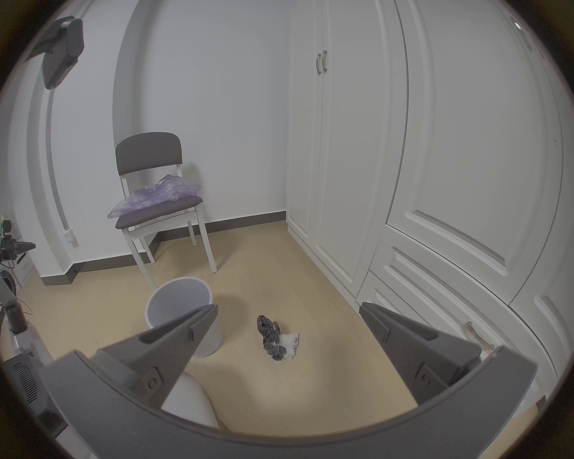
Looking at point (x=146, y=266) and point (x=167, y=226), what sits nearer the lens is point (x=167, y=226).
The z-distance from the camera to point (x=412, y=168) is 30.9 cm.
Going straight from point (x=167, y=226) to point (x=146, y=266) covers 56.3 cm.
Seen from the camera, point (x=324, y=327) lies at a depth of 57.2 cm.
